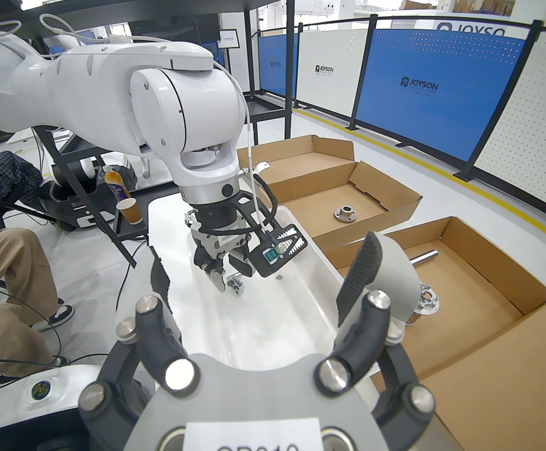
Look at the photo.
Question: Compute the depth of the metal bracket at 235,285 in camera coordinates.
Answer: approx. 36.6 centimeters

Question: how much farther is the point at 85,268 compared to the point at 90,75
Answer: approx. 95.5 centimeters

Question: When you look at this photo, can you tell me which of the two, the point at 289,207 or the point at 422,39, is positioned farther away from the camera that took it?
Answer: the point at 422,39

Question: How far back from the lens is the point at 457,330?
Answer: approx. 29.2 centimeters

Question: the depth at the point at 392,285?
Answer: approx. 7.7 centimeters

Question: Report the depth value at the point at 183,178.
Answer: approx. 22.5 centimeters

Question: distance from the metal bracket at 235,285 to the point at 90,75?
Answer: approx. 33.5 centimeters

